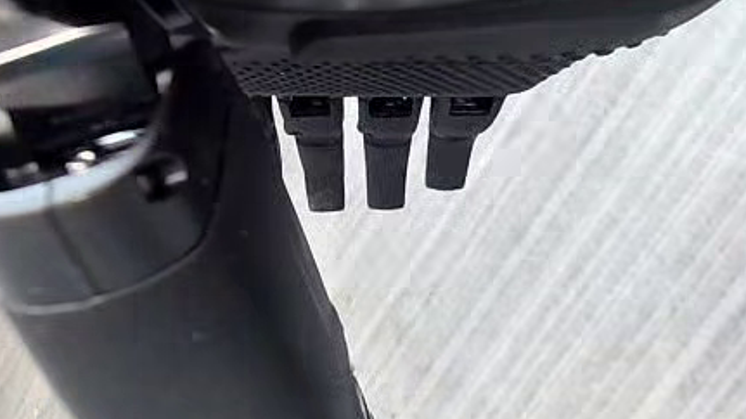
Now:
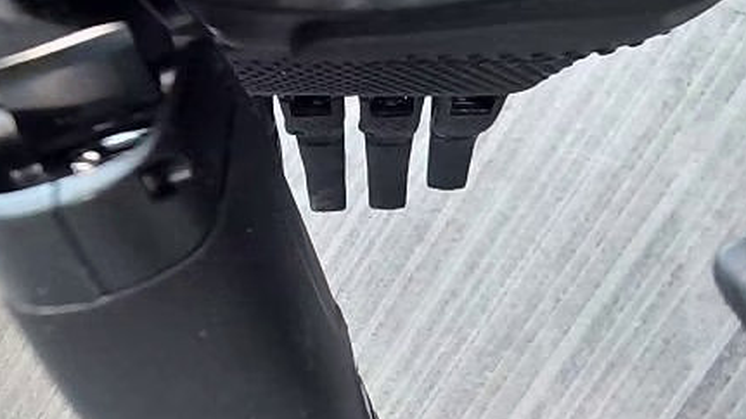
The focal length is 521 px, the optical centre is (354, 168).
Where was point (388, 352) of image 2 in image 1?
[483, 358]
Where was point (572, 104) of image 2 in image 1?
[687, 99]
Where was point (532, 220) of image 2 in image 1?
[642, 224]
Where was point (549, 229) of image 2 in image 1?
[663, 233]
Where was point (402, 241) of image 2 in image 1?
[499, 242]
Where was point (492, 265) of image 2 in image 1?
[597, 271]
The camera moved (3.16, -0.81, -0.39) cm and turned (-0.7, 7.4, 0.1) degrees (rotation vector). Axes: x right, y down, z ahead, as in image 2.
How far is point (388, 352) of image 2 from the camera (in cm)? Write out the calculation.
Same point in image 1: (483, 358)
Lens distortion: small
Corrected for the turn = (483, 358) rotated by (0.7, -7.4, -0.1) degrees = (413, 346)
Disparity in x = 413 - 388 = 25 px
Pixels from centre = 413 - 354 = 59 px
Depth = (focal length * move right - pixels from centre * move ahead) / disparity = (521 * 3.16 - 59 * (-0.39)) / 25 = (1646.36 - (-23.01)) / 25 = 1669.37 / 25 = 66.8 cm
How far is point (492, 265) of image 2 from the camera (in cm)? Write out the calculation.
Same point in image 1: (597, 271)
Lens distortion: small
Corrected for the turn = (597, 271) rotated by (0.7, -7.4, -0.1) degrees = (519, 259)
Disparity in x = 519 - 492 = 27 px
Pixels from centre = 519 - 354 = 165 px
Depth = (focal length * move right - pixels from centre * move ahead) / disparity = (521 * 3.16 - 165 * (-0.39)) / 27 = (1646.36 - (-64.35)) / 27 = 1710.71 / 27 = 63.4 cm
